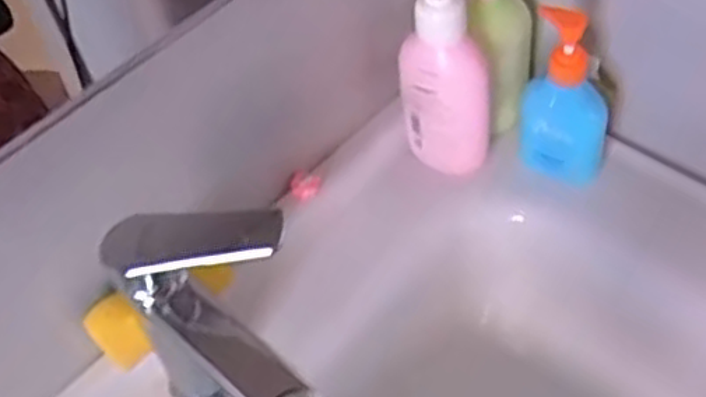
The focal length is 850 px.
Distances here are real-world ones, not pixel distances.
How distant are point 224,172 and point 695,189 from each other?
16.56 inches

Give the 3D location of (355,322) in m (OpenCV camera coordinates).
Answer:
(0.003, 0.109, 0.745)

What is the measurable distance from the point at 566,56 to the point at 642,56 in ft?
0.283

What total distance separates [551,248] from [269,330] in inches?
10.04

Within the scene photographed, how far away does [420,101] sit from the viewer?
2.349 feet

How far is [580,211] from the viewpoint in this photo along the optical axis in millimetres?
736

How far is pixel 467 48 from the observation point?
677 millimetres

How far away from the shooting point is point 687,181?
2.468 feet

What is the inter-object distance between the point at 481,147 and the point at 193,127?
0.800 feet

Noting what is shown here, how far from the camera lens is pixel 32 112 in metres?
1.004

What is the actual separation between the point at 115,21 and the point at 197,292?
92.1cm

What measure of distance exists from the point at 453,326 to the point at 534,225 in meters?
0.115

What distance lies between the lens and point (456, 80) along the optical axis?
68.9cm

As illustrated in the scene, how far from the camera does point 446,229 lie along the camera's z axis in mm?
748

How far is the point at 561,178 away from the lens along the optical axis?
0.756 m

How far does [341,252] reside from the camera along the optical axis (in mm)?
747

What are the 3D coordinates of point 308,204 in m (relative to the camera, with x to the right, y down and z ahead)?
(-0.038, 0.006, 0.747)

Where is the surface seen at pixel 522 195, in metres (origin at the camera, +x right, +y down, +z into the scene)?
(0.152, -0.003, 0.757)
